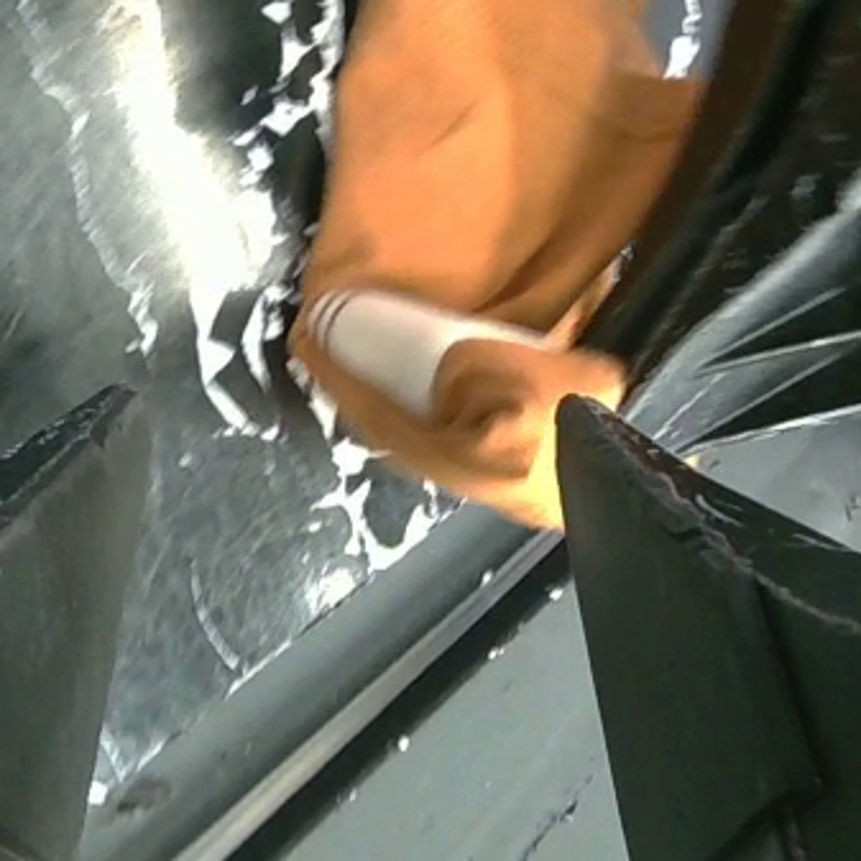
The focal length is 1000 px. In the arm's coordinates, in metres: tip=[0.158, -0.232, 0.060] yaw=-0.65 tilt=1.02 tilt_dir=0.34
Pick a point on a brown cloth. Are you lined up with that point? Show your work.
Brown cloth: at (509, 116)
Going straight down, the gripper lands at: (170, 375)
Gap right in the picture ≈ 0.067 m
Gap up in the picture ≈ 0.052 m
Picture right, in the arm's axes = (cos(yaw), sin(yaw)) = (cos(-0.65), sin(-0.65)) = (0.796, -0.605)
Picture up, in the arm's axes = (-sin(yaw), cos(yaw)) = (0.605, 0.796)
Move = gap right × picture right + gap up × picture up = 0.067 × (0.796, -0.605) + 0.052 × (0.605, 0.796) = (0.085, 0.001) m
New position = tip + move = (0.158, -0.232) + (0.085, 0.001) = (0.243, -0.231) m
Length of the move = √(0.085² + 0.001²) = 0.085 m
Lined up (within 0.02 m)? 0.085 ≥ 0.02, so no
